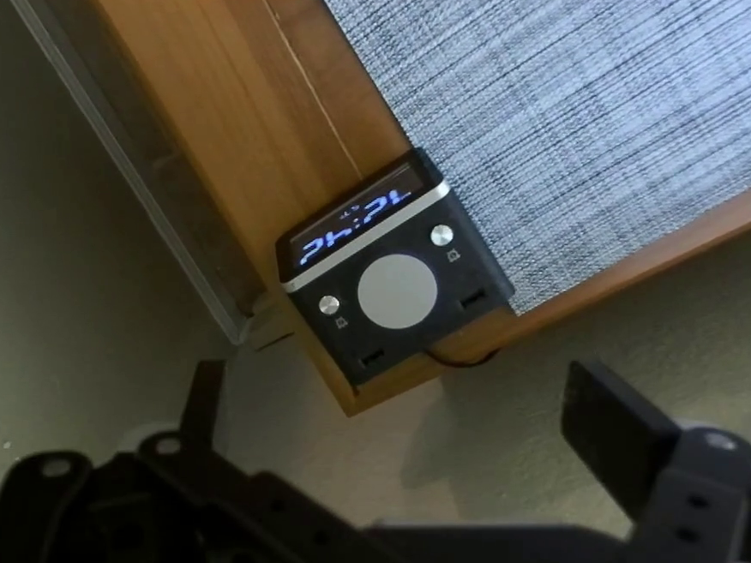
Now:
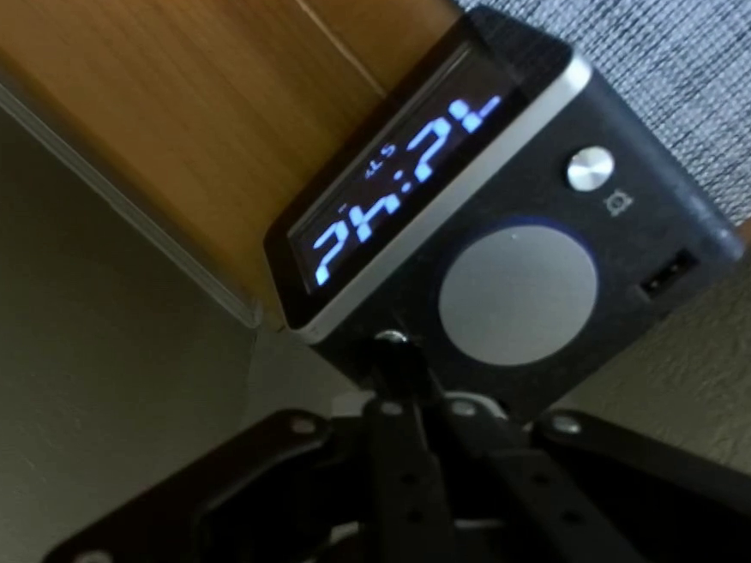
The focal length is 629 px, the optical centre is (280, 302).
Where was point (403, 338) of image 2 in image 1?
[337, 301]
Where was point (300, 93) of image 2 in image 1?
[316, 166]
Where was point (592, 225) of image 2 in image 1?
[439, 264]
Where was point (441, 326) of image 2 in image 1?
[357, 298]
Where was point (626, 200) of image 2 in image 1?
[457, 255]
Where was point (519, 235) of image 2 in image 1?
[403, 259]
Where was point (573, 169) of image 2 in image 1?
[433, 233]
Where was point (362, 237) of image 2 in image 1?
[328, 246]
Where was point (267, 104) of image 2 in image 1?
[297, 167]
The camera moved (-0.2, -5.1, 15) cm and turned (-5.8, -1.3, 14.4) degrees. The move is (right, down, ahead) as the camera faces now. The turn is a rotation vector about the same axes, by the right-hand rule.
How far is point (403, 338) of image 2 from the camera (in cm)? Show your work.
Match in image 1: (337, 301)
Lens distortion: small
Corrected for the turn = (337, 301) rotated by (5.8, 1.3, -14.4) degrees = (342, 222)
Shift in y = 222 - 338 = -116 px
Pixels from centre = 222 - 302 = -80 px
Depth = (focal length * move down - pixels from centre * move ahead) / shift = (629 * (-5.1) - (-80) * 15) / (-116) = (-3207.9 - (-1200)) / (-116) = -2007.9 / (-116) = 17.3 cm
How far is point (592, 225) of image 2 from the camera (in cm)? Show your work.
Match in image 1: (439, 264)
Lens distortion: small
Corrected for the turn = (439, 264) rotated by (5.8, 1.3, -14.4) degrees = (434, 159)
Shift in x = 434 - 592 = -158 px
Pixels from centre = 434 - 280 = 154 px
Depth = (focal length * move right - pixels from centre * move ahead) / shift = (629 * (-0.2) - 154 * 15) / (-158) = (-125.8 - 2310) / (-158) = -2435.8 / (-158) = 15.4 cm
